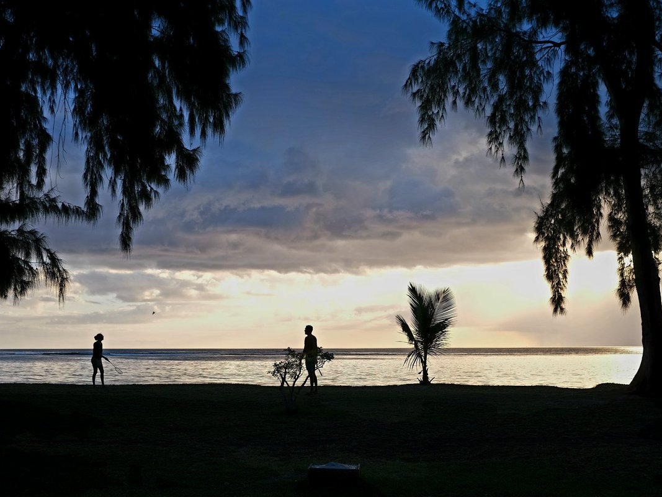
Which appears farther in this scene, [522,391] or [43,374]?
[43,374]

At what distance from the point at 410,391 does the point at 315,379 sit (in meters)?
2.90

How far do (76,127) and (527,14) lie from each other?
12917 millimetres

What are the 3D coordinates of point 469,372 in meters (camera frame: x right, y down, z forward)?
(8.42, 7.53, 37.12)

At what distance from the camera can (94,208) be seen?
7.52m

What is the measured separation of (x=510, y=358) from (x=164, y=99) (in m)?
66.4

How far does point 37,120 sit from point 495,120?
1179 centimetres

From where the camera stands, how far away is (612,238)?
19910mm

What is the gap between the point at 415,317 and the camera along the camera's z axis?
68.5ft

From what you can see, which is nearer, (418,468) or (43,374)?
(418,468)

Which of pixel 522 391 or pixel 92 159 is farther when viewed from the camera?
pixel 522 391

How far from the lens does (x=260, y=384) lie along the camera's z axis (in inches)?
1017

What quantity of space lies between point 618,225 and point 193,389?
13.9m

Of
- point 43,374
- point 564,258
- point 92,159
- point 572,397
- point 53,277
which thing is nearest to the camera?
point 92,159

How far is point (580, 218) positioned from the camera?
57.8 feet

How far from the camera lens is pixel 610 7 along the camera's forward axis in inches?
593

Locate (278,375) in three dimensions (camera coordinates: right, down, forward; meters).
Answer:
(-1.27, 3.08, 14.74)

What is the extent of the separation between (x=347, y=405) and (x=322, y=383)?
11.3m

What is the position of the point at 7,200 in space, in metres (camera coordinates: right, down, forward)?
(-6.30, -0.94, 11.76)

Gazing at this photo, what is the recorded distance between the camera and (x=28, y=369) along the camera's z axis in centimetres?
4125

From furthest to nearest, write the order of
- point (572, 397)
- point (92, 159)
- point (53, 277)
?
point (572, 397) > point (53, 277) > point (92, 159)

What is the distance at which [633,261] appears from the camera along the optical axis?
16.3 m

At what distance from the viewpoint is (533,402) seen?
14733mm
